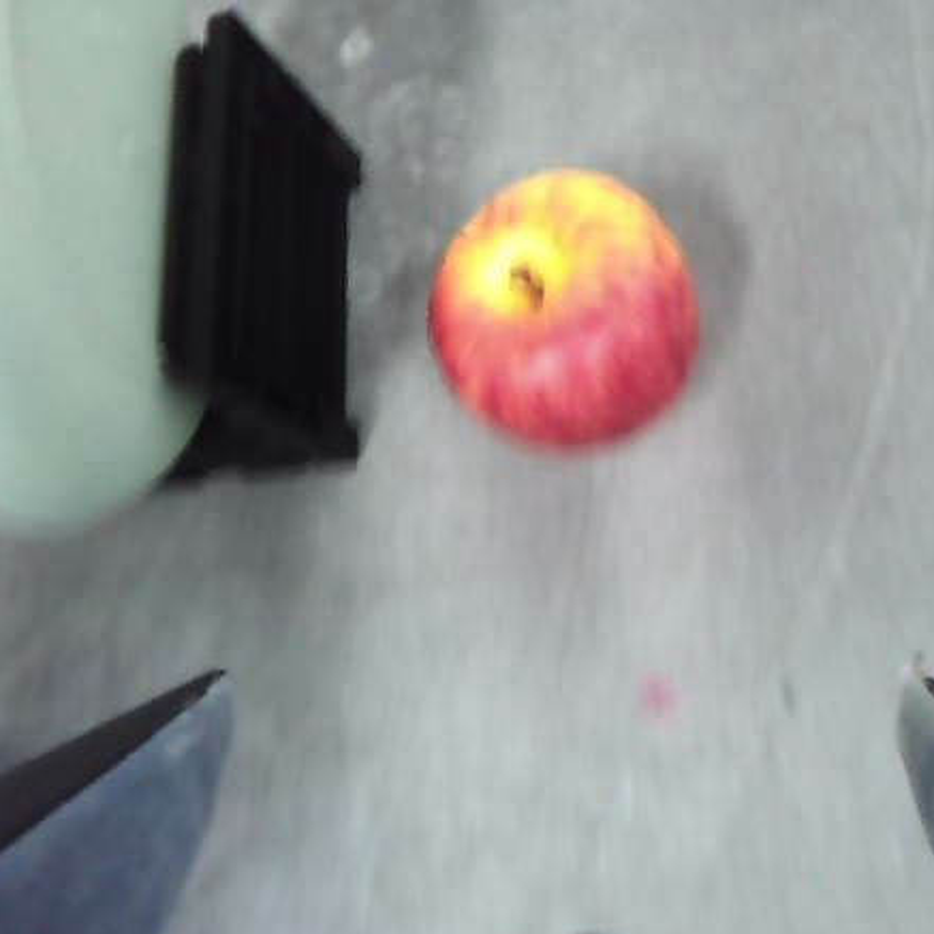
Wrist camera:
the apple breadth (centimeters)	7.2
